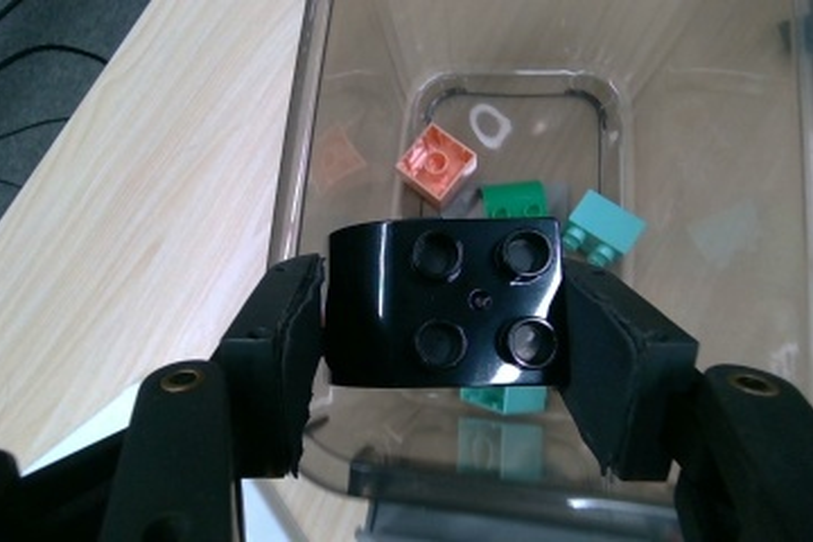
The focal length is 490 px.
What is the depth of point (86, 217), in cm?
32.5
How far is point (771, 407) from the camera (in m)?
0.06
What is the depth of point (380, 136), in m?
0.26
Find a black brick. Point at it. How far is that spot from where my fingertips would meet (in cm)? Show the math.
Where the fingertips would meet: at (434, 303), depth: about 11.4 cm
Black brick: at (443, 303), depth: about 9.5 cm
Forward = object depth - fingertip depth = 9.5 - 11.4 = -1.9 cm
Right of the fingertips: about 0.0 cm
Down from the fingertips: about -0.1 cm
Straight-line distance = sqrt(forward^2 + right^2 + down^2) = sqrt((-1.9)^2 + 0.0^2 + (-0.1)^2) = 1.9 cm
